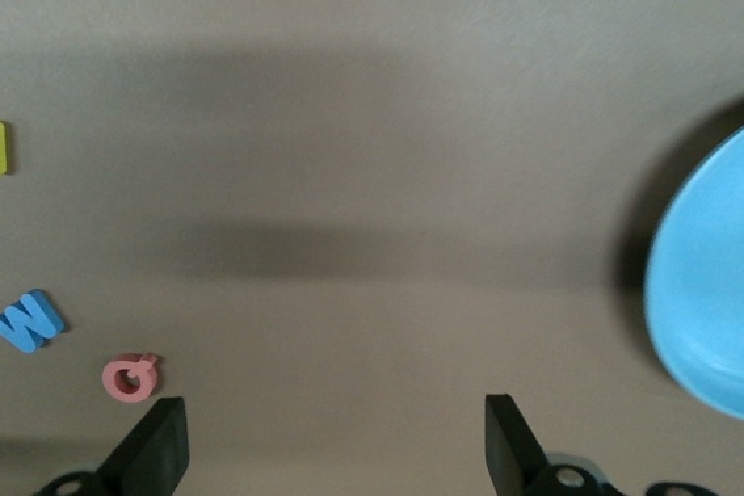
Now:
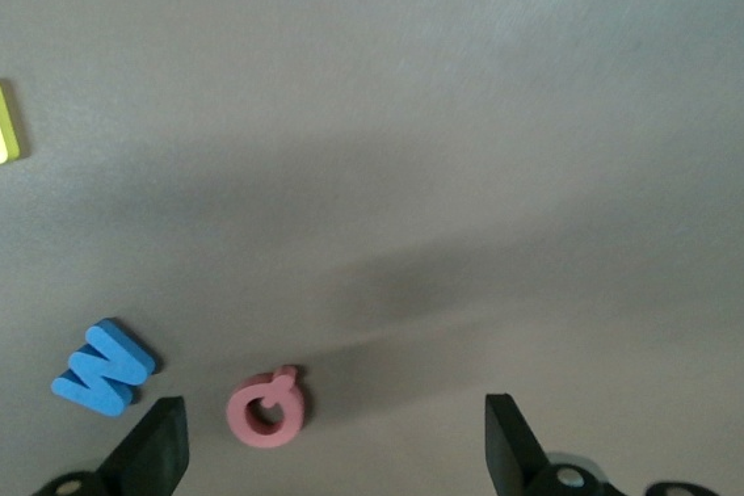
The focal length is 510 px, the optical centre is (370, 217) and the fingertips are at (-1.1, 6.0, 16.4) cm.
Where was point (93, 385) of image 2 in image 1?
[18, 329]
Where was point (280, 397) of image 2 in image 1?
[140, 373]
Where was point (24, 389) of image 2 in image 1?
out of view
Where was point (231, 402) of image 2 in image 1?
[107, 366]
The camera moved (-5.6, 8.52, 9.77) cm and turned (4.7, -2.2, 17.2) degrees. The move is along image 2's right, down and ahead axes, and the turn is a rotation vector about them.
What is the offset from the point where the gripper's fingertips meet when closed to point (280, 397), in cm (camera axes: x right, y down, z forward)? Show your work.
Match in image 1: (140, 373)
Lens distortion: small
Without the rotation = (140, 373) rotated by (-4.7, 2.2, -17.2) degrees = (219, 477)
Disparity in y = 477 - 397 = 80 px
Pixels from centre = 477 - 217 = 260 px
Depth = (focal length * move down - pixels from centre * move ahead) / disparity = (510 * 8.52 - 260 * 9.77) / 80 = (4345.2 - 2540.2) / 80 = 1805 / 80 = 22.6 cm
Right of the camera = (x - centre x) * depth / focal length = (280 - 370) * 22.6 / 510 = -4.0 cm
Down from the camera = (y - centre y) * depth / focal length = (397 - 217) * 22.6 / 510 = 8.0 cm
Offset = (right, down, depth) - fingertips = (-4.0, 8.0, 22.6) - (-1.1, 6.0, 16.4) = (-2.9, 2.0, 6.2) cm
Between the fingers? no
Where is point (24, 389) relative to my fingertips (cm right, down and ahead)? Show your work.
Match in image 1: out of view, so can't triangulate
Depth by eye ≈ 22.5 cm
Right of the camera ≈ -15.5 cm
Down from the camera ≈ 7.7 cm
Offset = (right, down, depth) - fingertips = (-15.5, 7.7, 22.5) - (-1.1, 6.0, 16.4) = (-14.4, 1.7, 6.1) cm
Between the fingers? no
